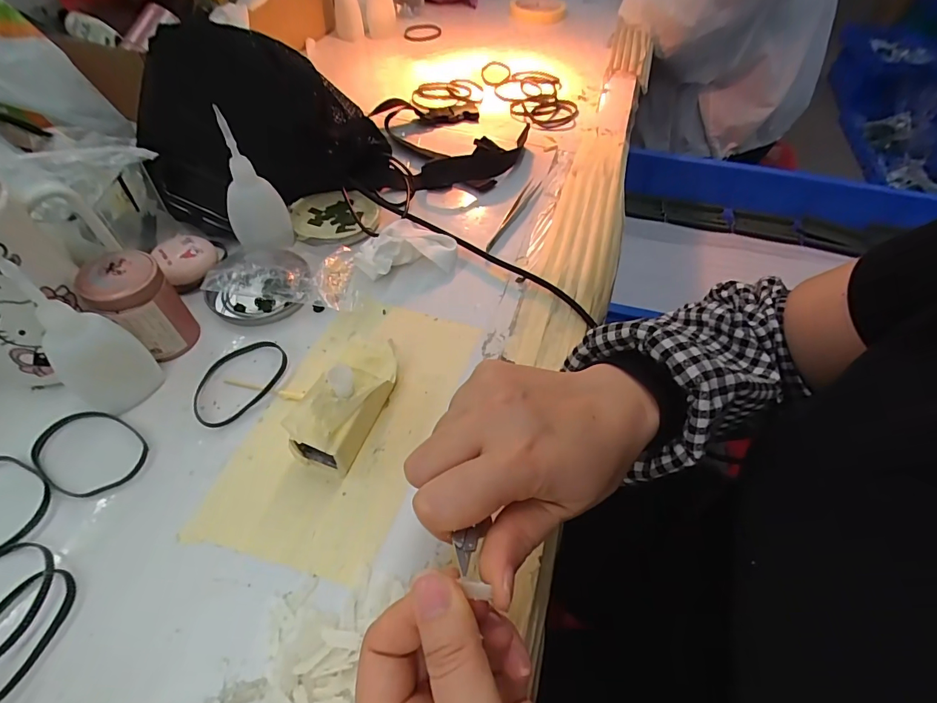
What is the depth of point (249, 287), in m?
0.341
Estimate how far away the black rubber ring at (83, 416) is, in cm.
26.9
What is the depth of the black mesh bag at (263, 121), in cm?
40.2
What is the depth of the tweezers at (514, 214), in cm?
43.1
